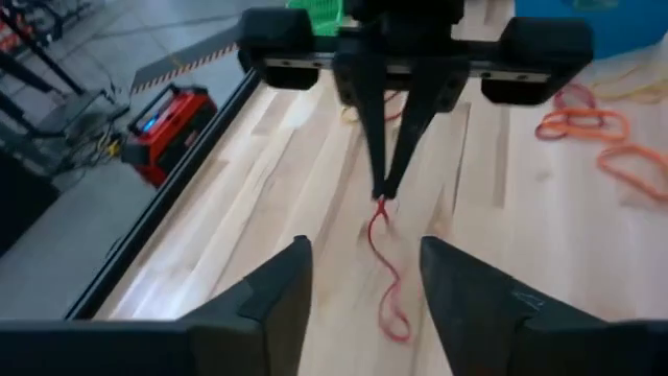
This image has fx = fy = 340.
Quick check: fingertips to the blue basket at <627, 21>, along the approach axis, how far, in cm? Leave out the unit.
30.4
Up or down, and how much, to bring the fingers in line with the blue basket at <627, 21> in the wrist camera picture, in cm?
up 10.4
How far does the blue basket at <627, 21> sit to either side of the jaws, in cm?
right 30.0
